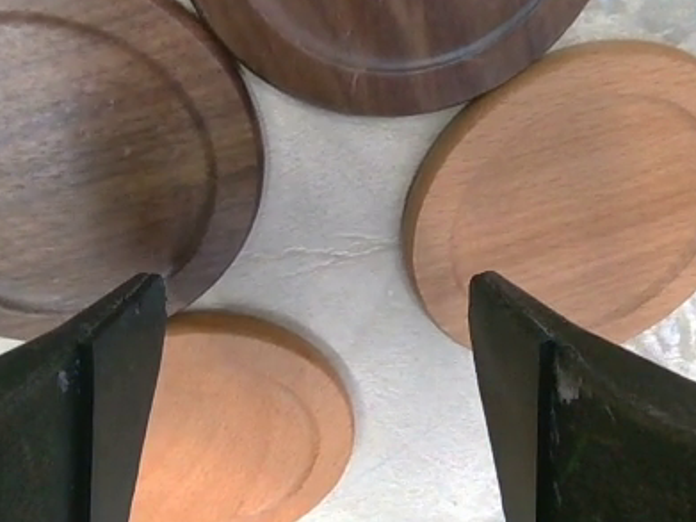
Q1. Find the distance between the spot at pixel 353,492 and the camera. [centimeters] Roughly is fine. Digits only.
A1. 23

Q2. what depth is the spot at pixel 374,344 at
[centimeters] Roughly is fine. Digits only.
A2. 19

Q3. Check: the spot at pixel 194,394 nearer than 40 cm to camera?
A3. Yes.

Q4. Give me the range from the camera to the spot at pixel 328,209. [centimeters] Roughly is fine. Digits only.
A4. 17

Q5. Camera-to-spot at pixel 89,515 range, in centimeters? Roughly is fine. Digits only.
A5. 10

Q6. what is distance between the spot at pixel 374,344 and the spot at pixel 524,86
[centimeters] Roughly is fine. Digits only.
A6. 8

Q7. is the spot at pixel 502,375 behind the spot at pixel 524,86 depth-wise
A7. No.

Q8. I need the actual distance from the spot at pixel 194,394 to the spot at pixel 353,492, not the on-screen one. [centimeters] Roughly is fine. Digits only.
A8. 7

